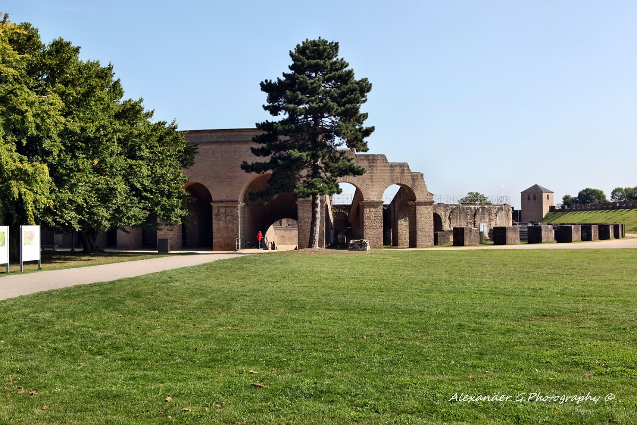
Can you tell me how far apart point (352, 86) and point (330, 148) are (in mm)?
3416

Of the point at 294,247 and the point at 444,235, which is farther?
the point at 294,247

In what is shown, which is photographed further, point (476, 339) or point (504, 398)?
point (476, 339)

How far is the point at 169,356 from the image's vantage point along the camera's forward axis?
6.51 m

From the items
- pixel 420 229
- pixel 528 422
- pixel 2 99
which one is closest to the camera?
pixel 528 422

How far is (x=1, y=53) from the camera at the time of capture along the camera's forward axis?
1633cm

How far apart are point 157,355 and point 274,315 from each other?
2.65m

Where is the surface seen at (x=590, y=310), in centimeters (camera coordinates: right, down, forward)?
(470, 169, 857)

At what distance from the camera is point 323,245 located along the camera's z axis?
3034cm

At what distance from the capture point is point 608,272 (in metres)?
13.9

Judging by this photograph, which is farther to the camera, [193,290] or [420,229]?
[420,229]

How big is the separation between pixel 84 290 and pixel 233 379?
6.85 m

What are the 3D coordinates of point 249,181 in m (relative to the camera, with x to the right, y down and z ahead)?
(-4.47, -2.01, 32.00)

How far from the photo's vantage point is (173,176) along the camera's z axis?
2502 cm

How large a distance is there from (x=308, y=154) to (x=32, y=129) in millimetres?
12102

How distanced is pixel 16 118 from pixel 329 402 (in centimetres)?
1598

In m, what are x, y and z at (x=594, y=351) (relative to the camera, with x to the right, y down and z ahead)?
(3.40, 1.71, 6.11)

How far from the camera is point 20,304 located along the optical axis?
930 centimetres

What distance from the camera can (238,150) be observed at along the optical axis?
105 feet

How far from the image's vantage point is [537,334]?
23.2 feet

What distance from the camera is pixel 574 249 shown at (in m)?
23.0

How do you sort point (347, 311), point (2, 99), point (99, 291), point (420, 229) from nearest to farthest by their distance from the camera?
point (347, 311) → point (99, 291) → point (2, 99) → point (420, 229)

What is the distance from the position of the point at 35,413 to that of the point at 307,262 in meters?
14.2
